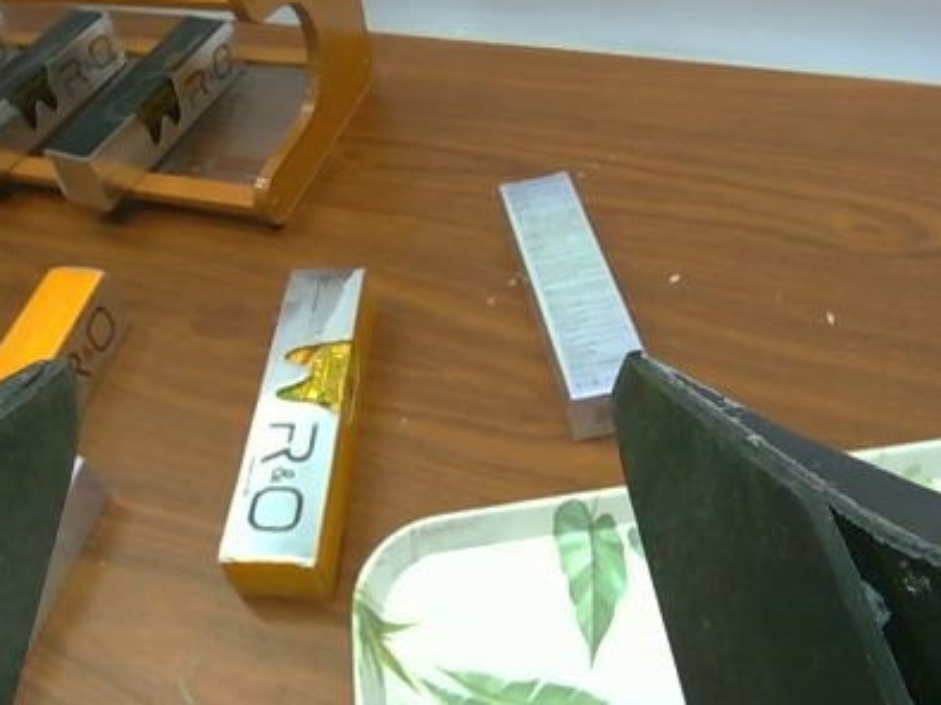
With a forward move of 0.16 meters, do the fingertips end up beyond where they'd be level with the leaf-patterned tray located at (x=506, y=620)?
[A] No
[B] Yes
B

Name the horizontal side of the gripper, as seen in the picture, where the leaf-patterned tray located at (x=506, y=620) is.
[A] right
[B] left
A

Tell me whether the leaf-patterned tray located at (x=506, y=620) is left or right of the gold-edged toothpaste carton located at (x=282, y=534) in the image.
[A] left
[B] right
B

